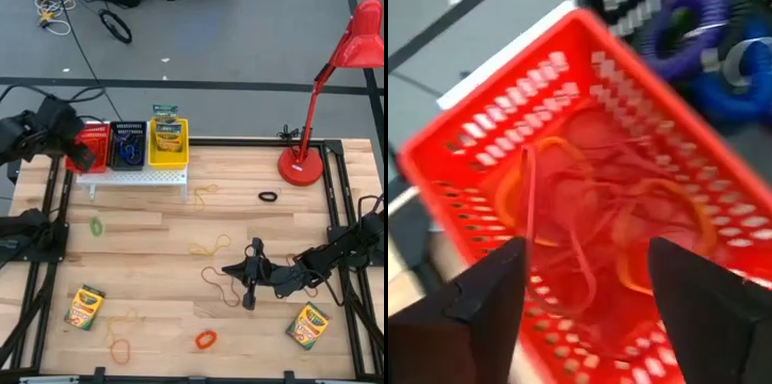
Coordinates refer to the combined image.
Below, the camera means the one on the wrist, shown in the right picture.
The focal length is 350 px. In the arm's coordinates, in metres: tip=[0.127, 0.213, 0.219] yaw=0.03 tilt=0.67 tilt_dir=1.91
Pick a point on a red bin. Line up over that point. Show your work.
Red bin: pixel (471, 150)
Spot straight below the gripper: (613, 272)
Gap right in the image ≈ -0.071 m
Gap up in the image ≈ 0.063 m
Image right, in the arm's axes = (cos(yaw), sin(yaw)) = (cos(0.03), sin(0.03)) = (1.000, 0.030)
Image up, in the arm's axes = (-sin(yaw), cos(yaw)) = (-0.030, 1.000)
Move = gap right × image right + gap up × image up = -0.071 × (1.000, 0.030) + 0.063 × (-0.030, 1.000) = (-0.073, 0.061) m
New position = tip + move = (0.127, 0.213) + (-0.073, 0.061) = (0.054, 0.274) m
Distance to move = √((-0.073)² + 0.061²) = 0.095 m
Lined up to begin with (within 0.02 m)? 0.095 ≥ 0.02, so no
